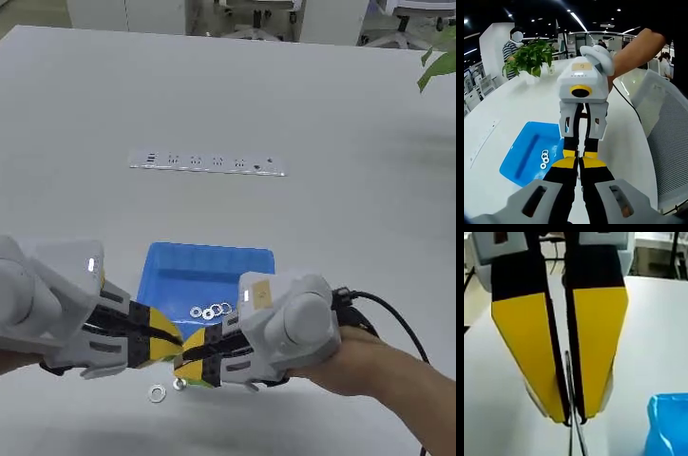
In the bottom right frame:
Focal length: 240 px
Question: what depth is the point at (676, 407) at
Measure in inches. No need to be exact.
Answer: Approximately 6in.

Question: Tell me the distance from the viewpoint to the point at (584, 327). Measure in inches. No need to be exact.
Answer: About 3in.

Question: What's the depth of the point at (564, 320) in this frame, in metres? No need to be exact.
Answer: Its depth is about 0.38m.

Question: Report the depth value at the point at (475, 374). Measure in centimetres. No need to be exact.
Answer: About 26cm from the camera.

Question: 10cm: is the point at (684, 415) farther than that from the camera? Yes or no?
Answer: yes

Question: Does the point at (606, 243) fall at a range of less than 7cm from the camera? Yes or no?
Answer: no

